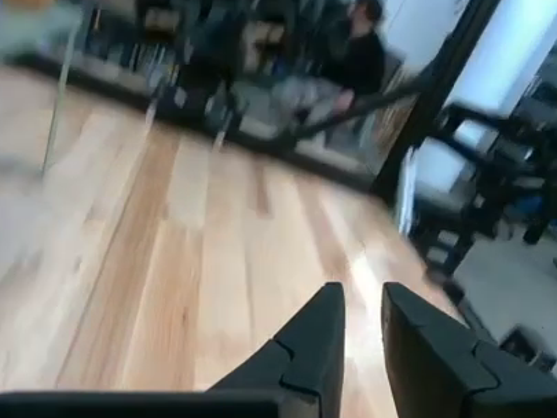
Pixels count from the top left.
which one closer to camera, the spot at (369,403) or the spot at (284,382)?
=> The spot at (284,382)
If you measured straight from the spot at (443,222) to the spot at (284,382) with a ruler, what would you get? (in cm)
=> ~89.5 centimeters
Of the spot at (443,222) and the spot at (292,288), which one is farther from the camera?
=> The spot at (443,222)
Find the distance between the spot at (502,99) and the camera. (in cm)
=> ~388.8 centimeters
